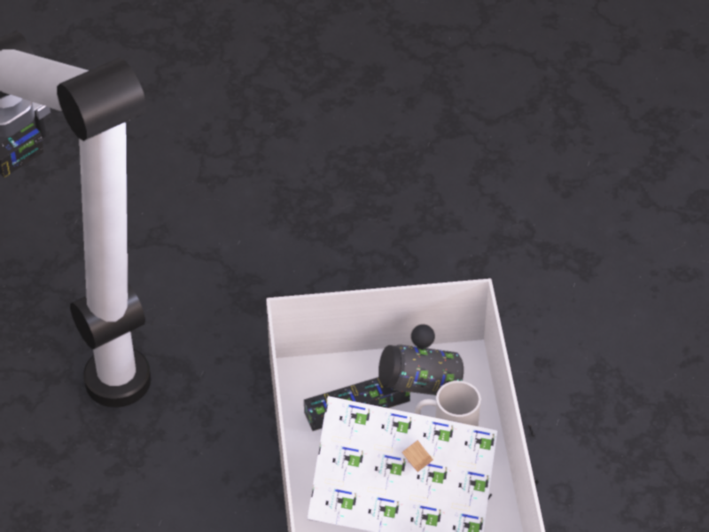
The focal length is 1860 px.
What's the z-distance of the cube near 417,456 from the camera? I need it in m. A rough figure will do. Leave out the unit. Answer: 3.1
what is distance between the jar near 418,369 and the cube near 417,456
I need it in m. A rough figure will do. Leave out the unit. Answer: 0.2
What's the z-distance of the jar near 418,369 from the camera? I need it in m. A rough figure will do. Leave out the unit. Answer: 3.2
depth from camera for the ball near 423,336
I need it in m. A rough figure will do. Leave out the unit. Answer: 3.2
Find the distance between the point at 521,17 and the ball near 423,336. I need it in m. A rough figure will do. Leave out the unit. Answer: 1.0
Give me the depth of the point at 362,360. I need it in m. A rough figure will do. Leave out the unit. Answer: 3.4
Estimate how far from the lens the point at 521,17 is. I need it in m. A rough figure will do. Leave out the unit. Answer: 4.0
